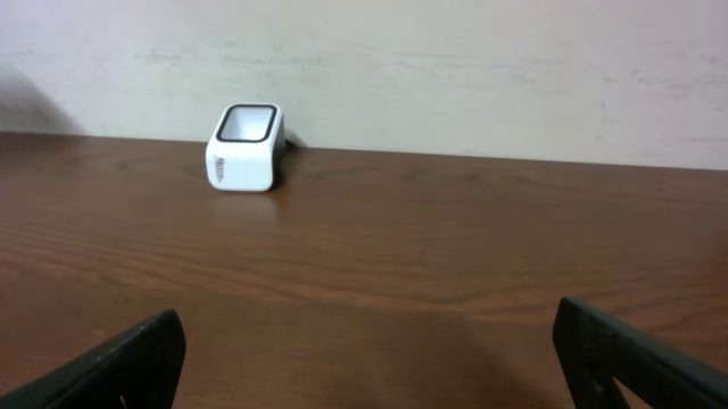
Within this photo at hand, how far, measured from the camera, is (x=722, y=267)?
370 mm

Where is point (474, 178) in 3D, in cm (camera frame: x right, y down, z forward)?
(16.5, -3.5, 53.5)

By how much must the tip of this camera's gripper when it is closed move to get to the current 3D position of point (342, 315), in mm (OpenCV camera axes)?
(-15, 61, 220)

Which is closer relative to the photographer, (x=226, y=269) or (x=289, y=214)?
(x=226, y=269)

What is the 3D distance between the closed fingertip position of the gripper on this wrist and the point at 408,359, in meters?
0.205

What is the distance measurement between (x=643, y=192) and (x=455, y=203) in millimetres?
268

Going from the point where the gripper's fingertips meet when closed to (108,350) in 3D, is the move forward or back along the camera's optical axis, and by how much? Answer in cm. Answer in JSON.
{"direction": "back", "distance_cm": 2.6}

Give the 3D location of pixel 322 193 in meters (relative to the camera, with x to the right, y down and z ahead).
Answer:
(-0.051, -0.012, 0.493)

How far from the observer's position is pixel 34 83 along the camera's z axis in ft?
2.081

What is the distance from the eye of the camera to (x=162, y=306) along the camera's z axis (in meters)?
0.323

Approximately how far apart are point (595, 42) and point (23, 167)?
0.857 meters

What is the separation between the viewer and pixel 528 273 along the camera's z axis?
362 millimetres

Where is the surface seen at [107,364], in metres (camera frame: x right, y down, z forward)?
(-0.046, 0.030, 0.067)

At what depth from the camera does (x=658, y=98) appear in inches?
20.96

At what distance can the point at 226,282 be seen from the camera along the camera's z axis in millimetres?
348

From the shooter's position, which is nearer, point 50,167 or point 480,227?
point 480,227

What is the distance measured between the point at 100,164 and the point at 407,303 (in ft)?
1.735

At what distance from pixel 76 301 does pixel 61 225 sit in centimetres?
15.1

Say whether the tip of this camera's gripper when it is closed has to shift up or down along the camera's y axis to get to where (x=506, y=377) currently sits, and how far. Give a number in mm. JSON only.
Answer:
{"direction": "down", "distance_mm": 92}

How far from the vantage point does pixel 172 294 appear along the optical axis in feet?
1.094

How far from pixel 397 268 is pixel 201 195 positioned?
0.934 ft

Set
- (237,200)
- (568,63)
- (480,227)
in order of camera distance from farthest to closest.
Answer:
(568,63), (237,200), (480,227)

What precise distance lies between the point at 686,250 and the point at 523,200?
0.565 feet

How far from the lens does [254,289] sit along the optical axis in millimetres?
341

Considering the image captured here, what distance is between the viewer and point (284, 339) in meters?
0.294

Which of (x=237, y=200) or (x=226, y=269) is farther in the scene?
(x=237, y=200)

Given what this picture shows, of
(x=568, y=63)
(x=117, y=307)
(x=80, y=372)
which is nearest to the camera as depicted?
(x=80, y=372)
